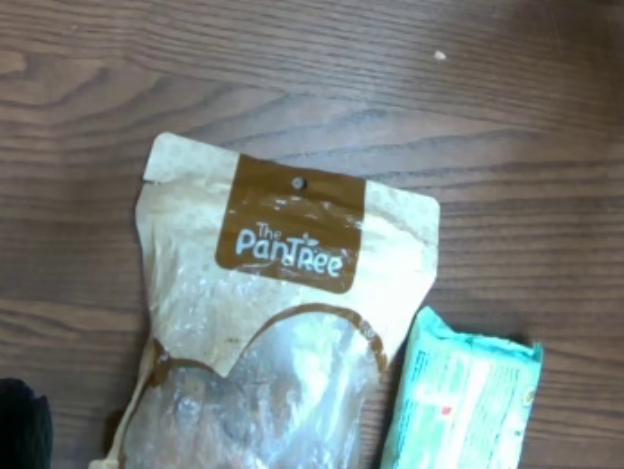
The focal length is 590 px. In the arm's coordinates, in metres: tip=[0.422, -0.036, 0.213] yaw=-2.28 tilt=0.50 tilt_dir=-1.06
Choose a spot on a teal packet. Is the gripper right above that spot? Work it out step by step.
Teal packet: at (469, 381)
Going straight down, the gripper lands at: (249, 284)
Offset right in the picture ≈ 0.114 m
Offset up in the picture ≈ -0.052 m
Picture right, in the arm's axes = (cos(yaw), sin(yaw)) = (cos(-2.28), sin(-2.28)) = (-0.651, -0.759)
Picture up, in the arm's axes = (-sin(yaw), cos(yaw)) = (0.759, -0.651)
Move = offset right · picture right + offset up · picture up = 0.114 · (-0.651, -0.759) + (-0.052) · (0.759, -0.651) = (-0.114, -0.053) m
New position = tip + move = (0.422, -0.036) + (-0.114, -0.053) = (0.308, -0.089) m
Length of the move = √((-0.114)² + (-0.053)²) = 0.126 m
Lined up (within 0.02 m)? 0.126 ≥ 0.02, so no
